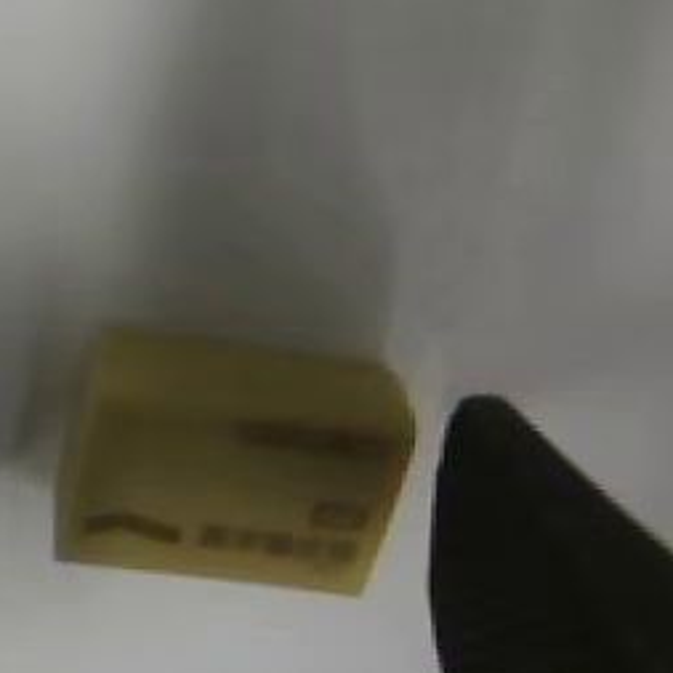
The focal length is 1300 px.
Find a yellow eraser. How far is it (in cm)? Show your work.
Pixel: (222, 458)
Opposite edges: (68, 439), (400, 487)
Size in pixels = √((400 - 68)² + (487 - 439)²) = 335 px
Actual size ≈ 3.2 cm
Depth = focal length · actual size / size in pixels = 1300 · 3.2 / 335 = 12.4 cm
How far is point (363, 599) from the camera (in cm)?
13.9
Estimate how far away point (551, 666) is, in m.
0.091
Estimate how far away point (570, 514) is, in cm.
9.7
